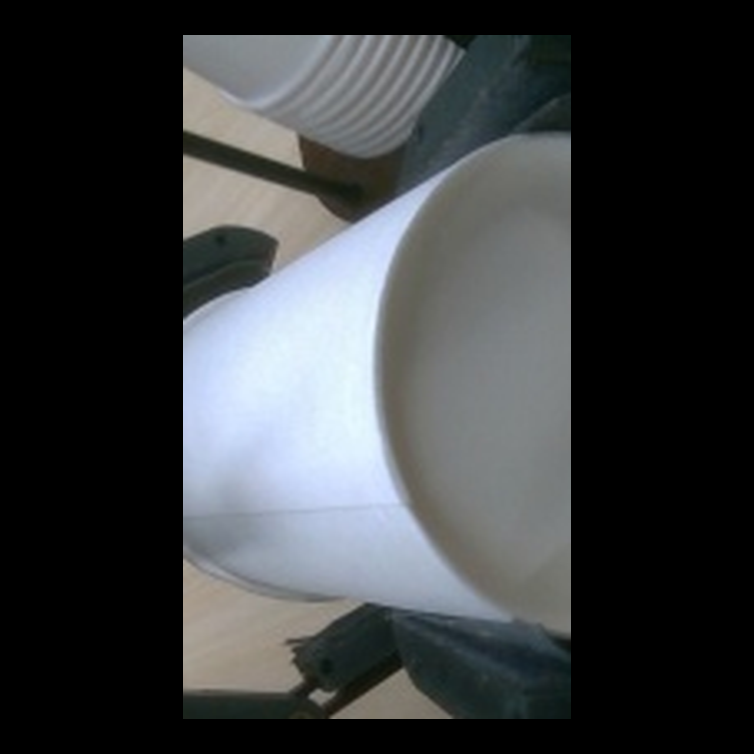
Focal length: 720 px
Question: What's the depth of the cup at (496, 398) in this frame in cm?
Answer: Maybe 6.5 centimetres.

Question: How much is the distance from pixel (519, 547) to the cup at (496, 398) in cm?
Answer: The distance is about 1.3 centimetres.

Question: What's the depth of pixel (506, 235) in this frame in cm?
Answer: 6.8 centimetres.

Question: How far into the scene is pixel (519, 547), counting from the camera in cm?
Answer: Approximately 6.3 centimetres.

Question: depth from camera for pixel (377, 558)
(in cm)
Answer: Maybe 6.9 centimetres.

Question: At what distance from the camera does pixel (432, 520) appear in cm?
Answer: 6.0 centimetres, roughly.

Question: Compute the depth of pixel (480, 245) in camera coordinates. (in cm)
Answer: Roughly 6.7 centimetres.

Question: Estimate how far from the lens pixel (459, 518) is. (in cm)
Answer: Estimated at 6.1 centimetres.

